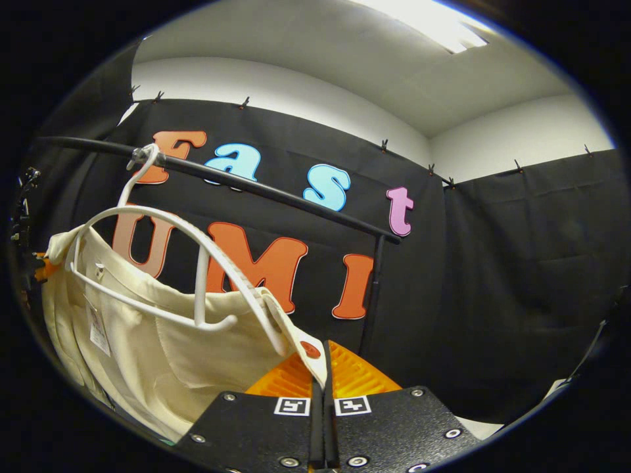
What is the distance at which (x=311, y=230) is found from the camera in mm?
865

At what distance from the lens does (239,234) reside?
0.76 meters

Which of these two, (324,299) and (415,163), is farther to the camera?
(415,163)

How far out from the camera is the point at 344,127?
1748mm

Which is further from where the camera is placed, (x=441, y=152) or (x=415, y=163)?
(x=441, y=152)

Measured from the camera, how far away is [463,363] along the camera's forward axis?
726mm

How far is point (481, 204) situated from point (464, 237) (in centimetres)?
27.4

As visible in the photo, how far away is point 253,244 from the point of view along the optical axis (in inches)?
30.65

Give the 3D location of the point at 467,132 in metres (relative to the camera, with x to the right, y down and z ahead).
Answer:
(1.719, -1.366, 1.652)

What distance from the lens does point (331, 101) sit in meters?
1.76

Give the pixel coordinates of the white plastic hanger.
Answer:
(184, 243)

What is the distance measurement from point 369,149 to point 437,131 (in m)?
1.85

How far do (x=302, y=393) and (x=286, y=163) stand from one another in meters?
0.94

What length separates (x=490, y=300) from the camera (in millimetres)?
785

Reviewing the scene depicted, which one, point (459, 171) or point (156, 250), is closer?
point (156, 250)

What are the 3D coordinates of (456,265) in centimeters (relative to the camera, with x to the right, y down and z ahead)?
(85.4, 19.1, 106.0)

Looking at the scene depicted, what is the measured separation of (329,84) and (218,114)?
170.9cm

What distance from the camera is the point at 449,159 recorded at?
184.8 cm
